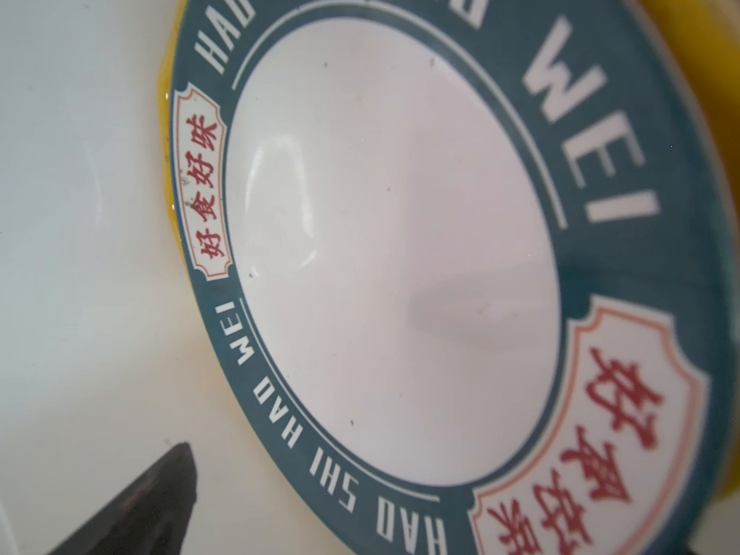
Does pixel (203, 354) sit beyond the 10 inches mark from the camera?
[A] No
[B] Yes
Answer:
[A]
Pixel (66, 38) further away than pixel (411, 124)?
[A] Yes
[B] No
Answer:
[A]
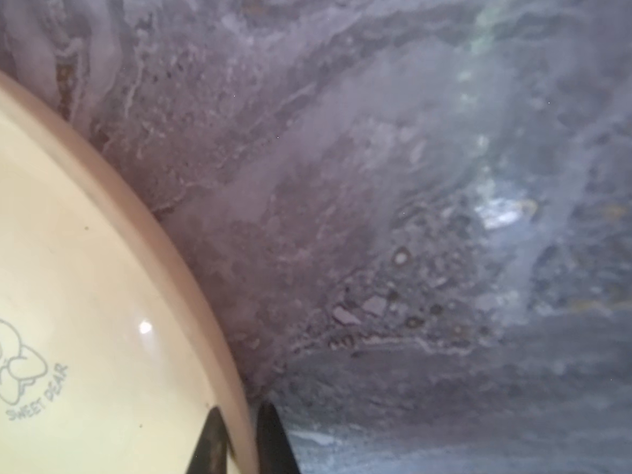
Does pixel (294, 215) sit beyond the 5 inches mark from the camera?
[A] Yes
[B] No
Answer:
[B]
